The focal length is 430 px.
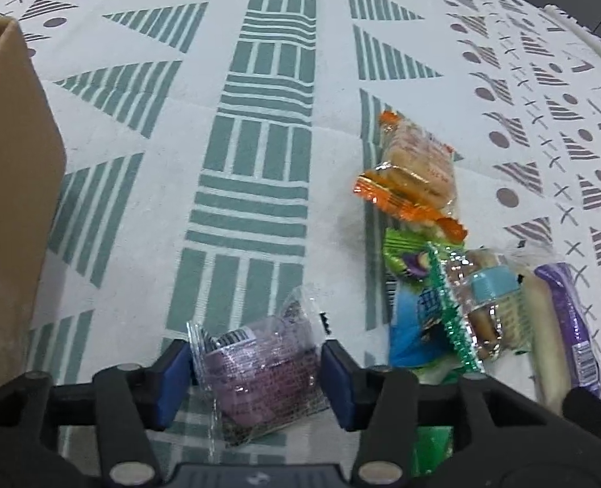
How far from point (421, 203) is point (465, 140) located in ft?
0.387

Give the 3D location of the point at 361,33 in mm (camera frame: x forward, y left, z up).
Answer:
(294, -50, 161)

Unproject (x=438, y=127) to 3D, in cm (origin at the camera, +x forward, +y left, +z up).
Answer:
(26.1, -9.2, 7.6)

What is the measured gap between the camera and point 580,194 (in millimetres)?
275

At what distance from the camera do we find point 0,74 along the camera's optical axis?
9.1cm

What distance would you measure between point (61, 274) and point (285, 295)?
3.82 inches

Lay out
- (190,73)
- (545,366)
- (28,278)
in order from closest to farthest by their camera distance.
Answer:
(28,278), (545,366), (190,73)

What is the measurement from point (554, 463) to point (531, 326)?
0.155 meters

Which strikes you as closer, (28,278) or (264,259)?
(28,278)

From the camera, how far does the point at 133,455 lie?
0.061 metres

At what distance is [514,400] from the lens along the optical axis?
83 mm

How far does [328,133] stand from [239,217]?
78mm

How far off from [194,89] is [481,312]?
0.627 ft

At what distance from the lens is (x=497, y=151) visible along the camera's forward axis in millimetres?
268

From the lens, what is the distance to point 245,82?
241 mm

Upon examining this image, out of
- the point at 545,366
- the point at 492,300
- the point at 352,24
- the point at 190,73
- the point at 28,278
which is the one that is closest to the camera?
the point at 28,278

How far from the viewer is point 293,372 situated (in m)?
0.136

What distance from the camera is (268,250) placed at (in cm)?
19.0

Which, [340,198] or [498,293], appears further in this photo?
[340,198]

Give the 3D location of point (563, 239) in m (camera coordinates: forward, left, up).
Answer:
(0.251, -0.182, 0.004)

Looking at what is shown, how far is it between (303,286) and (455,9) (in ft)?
1.134

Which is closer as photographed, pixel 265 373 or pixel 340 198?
pixel 265 373

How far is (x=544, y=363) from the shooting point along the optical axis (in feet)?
0.612
